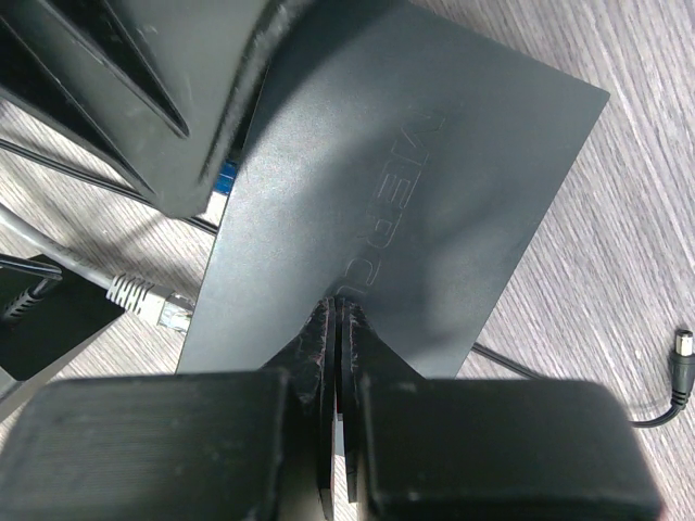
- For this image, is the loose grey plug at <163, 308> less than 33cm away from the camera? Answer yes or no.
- yes
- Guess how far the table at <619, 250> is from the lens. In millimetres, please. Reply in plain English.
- In this image, the depth of the table at <619, 250> is roughly 168mm.
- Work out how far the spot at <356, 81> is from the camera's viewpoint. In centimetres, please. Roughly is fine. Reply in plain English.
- The distance between the lens and the spot at <356, 81> is 13cm.
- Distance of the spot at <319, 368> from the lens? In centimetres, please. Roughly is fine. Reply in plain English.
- The distance between the lens and the spot at <319, 368> is 8cm.
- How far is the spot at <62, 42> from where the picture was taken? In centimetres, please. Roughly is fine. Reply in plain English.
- The range from the camera to the spot at <62, 42> is 9cm.
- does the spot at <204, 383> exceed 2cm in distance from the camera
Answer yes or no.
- yes
